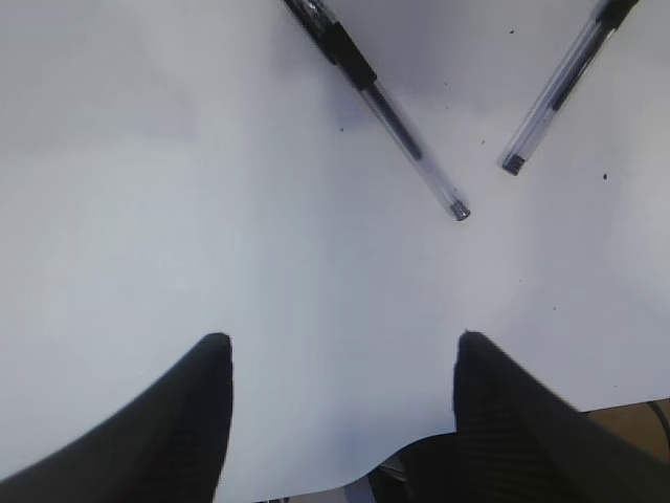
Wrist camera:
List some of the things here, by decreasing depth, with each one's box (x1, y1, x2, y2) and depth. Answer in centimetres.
- black pen: [502, 0, 639, 176]; 25.0 cm
- black pen: [284, 0, 470, 221]; 22.8 cm

